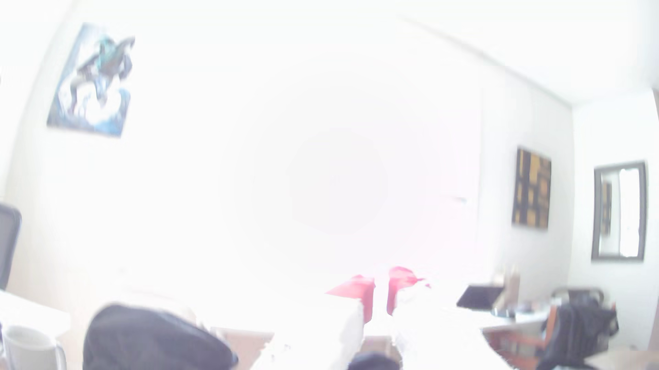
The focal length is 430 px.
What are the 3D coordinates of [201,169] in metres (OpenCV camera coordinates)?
(-0.605, -0.100, 1.684)

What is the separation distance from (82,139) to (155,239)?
567mm

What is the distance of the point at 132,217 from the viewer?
5.078 feet

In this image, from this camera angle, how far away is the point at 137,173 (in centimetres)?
157.2

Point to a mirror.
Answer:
(619, 212)

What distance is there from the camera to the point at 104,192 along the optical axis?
1.51m

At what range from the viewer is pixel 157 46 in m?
1.64

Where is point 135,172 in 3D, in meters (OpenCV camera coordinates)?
(-0.879, -0.087, 1.570)

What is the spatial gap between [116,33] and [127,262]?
1.05 metres

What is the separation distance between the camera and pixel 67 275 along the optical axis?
1397mm

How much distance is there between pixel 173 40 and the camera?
5.493ft

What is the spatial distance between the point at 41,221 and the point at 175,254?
686 millimetres

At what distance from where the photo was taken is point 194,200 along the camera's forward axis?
1.66 metres

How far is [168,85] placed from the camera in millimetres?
1654

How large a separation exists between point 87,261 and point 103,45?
986 millimetres
